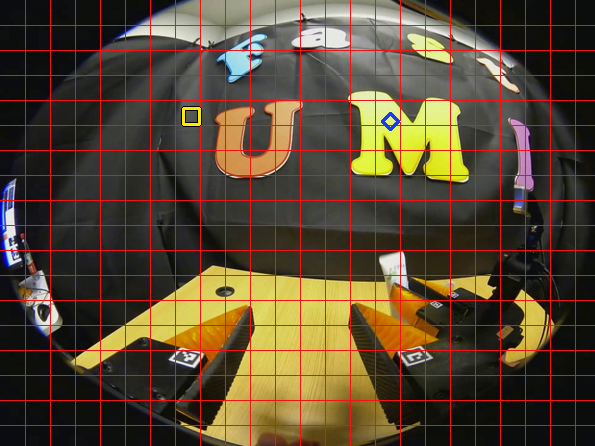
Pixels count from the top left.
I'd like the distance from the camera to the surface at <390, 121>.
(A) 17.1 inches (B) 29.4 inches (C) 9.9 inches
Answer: (A)
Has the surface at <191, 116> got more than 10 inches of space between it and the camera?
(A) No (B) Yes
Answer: (B)
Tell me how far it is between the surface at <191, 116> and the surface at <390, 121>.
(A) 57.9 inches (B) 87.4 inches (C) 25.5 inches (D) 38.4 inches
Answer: (C)
